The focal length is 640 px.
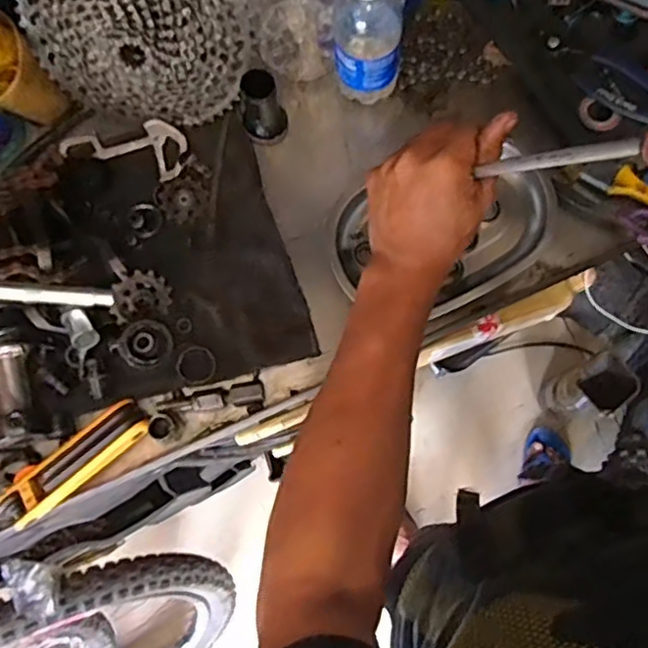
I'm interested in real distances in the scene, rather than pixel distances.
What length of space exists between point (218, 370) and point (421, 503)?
878mm

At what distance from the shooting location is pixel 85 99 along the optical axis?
636 millimetres

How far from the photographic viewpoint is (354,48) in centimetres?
64.6

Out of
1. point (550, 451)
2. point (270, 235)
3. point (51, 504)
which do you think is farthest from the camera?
point (550, 451)

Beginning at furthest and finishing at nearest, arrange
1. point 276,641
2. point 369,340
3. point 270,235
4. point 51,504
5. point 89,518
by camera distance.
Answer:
point 89,518 > point 270,235 > point 51,504 > point 369,340 > point 276,641

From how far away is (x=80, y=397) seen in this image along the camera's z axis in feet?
2.00

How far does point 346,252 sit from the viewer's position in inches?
24.15

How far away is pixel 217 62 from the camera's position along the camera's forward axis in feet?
1.97

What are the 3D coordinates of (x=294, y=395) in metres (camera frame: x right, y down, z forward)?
(-0.025, 0.067, 0.603)

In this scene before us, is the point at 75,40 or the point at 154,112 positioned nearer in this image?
the point at 75,40

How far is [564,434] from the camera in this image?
4.315ft

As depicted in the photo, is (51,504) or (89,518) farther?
(89,518)

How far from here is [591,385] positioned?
40.96 inches

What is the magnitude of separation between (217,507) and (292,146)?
0.94m

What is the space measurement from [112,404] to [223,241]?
183 mm

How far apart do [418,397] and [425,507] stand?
0.23 metres

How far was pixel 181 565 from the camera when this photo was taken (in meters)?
1.01

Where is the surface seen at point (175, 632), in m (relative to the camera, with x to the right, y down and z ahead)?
(-0.295, 0.629, 1.345)

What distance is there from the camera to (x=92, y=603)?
2.926 feet

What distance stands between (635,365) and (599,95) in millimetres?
670

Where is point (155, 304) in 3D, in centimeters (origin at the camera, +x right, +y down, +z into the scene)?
(-15.3, -1.8, 61.0)

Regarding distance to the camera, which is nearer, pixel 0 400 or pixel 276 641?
pixel 276 641

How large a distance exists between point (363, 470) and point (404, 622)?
0.813 feet
